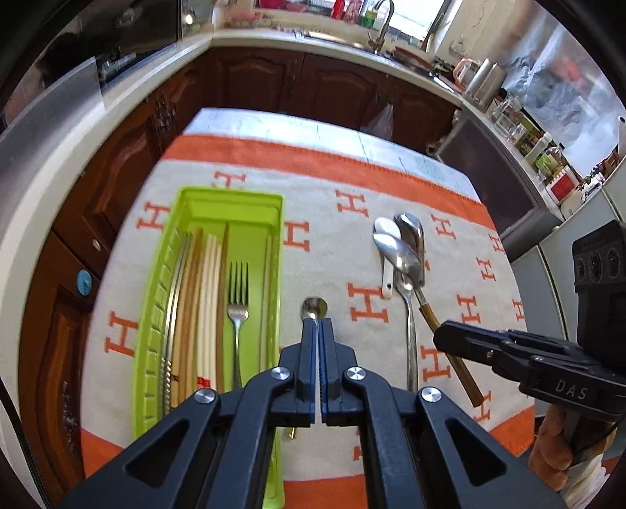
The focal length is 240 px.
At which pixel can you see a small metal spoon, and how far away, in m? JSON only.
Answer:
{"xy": [313, 307], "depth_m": 0.246}

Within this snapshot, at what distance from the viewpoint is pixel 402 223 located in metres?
0.321

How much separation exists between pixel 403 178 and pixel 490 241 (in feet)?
0.747

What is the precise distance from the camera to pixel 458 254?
0.345 m

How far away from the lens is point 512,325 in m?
0.309

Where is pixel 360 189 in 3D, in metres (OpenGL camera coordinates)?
(0.076, 0.116, -0.353)

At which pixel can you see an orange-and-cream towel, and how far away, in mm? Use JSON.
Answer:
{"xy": [333, 250], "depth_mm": 286}

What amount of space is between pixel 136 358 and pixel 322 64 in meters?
0.981

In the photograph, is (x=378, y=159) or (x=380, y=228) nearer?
(x=380, y=228)

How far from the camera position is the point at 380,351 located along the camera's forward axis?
0.240 meters

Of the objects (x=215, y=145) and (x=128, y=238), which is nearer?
(x=128, y=238)

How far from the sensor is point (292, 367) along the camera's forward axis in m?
0.086

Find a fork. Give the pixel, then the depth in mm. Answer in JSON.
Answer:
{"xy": [237, 297], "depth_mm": 227}

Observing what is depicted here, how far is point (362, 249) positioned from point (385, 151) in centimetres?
27.7

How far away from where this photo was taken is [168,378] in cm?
17.1

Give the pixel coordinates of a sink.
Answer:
(336, 39)

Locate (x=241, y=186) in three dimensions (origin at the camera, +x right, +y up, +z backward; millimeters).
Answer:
(-93, 105, -301)

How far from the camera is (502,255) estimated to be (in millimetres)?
392

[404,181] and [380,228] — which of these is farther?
[404,181]

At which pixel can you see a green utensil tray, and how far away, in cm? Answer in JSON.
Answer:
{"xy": [156, 297], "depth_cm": 18.0}

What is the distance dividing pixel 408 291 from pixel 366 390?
22.7 cm

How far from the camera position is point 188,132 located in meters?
0.341
